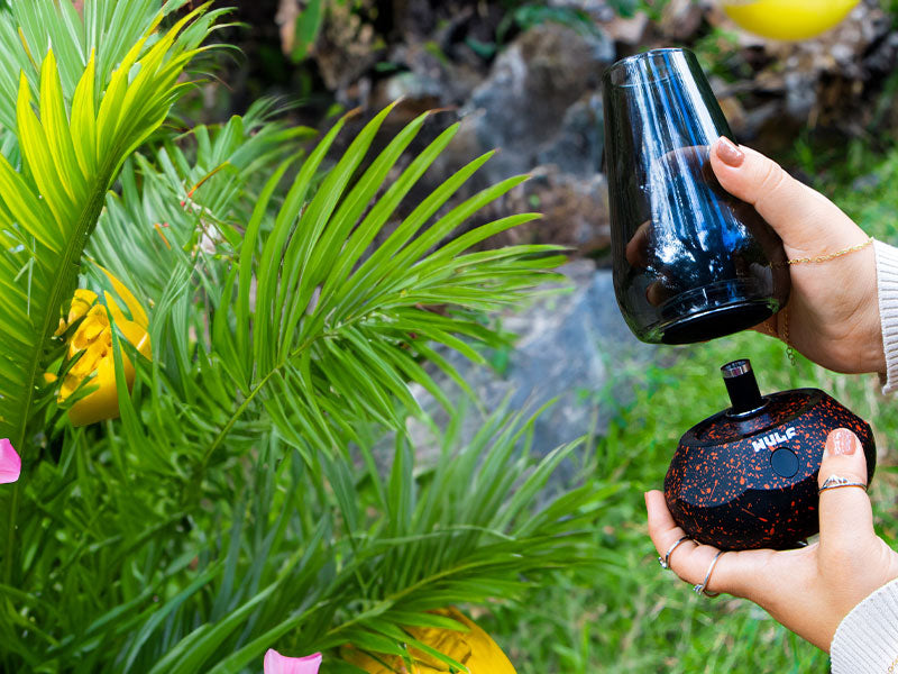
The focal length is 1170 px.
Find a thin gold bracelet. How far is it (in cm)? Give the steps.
Location: (832, 254)
Opposite edges: (788, 265), (873, 242)
Apparent size = √((873 - 788)² + (265 - 242)²) = 88 px
Actual size ≈ 5.5 cm
Depth = focal length × actual size / apparent size = 1170 × 5.5 / 88 = 73.1 cm
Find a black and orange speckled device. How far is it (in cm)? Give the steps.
Location: (757, 465)
Opposite edges: (687, 533), (830, 398)
Apparent size = √((830 - 687)² + (533 - 398)²) = 197 px
Actual size ≈ 10.3 cm
Depth = focal length × actual size / apparent size = 1170 × 10.3 / 197 = 61.2 cm
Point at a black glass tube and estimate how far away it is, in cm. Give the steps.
Location: (680, 208)
Opposite edges: (640, 54), (715, 337)
Apparent size = √((715 - 640)² + (337 - 54)²) = 293 px
Actual size ≈ 15.6 cm
Depth = focal length × actual size / apparent size = 1170 × 15.6 / 293 = 62.3 cm
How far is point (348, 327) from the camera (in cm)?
67.9
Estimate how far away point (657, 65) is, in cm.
62.5
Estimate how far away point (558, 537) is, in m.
0.826
